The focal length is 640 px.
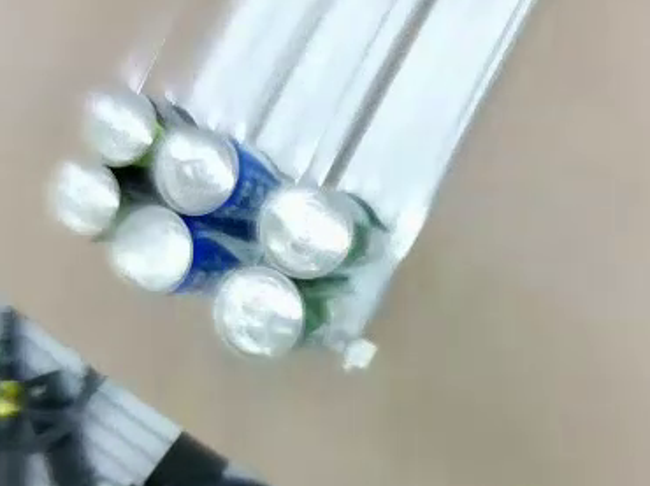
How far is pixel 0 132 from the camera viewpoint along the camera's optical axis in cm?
57.3

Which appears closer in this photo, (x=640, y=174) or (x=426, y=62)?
(x=640, y=174)

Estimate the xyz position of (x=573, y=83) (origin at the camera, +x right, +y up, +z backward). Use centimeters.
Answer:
(18.1, 12.0, -43.7)

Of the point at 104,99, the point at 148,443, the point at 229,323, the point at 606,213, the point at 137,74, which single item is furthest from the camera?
the point at 148,443

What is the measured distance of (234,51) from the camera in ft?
1.648

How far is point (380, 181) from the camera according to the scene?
1.524 feet

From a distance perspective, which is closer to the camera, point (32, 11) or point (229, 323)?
point (229, 323)

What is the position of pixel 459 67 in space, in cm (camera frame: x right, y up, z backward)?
(9.8, 13.1, -45.5)

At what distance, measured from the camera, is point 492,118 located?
45.1 cm

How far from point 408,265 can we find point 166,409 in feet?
0.766

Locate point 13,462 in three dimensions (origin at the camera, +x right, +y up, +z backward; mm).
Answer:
(-388, -263, -692)

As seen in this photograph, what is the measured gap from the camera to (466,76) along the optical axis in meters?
0.453

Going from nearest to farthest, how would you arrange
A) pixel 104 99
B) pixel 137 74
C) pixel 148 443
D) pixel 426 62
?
pixel 104 99 < pixel 426 62 < pixel 137 74 < pixel 148 443

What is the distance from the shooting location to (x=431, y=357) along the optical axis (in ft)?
1.491

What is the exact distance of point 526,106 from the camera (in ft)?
1.462

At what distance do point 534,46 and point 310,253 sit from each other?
0.252 m

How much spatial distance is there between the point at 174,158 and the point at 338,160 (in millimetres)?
150

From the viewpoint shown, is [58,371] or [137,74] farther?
[58,371]

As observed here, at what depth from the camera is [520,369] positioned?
0.437m

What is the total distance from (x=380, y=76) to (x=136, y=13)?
0.237 m

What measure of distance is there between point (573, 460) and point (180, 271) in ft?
1.010

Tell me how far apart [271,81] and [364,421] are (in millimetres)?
273

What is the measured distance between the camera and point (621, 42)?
1.407ft
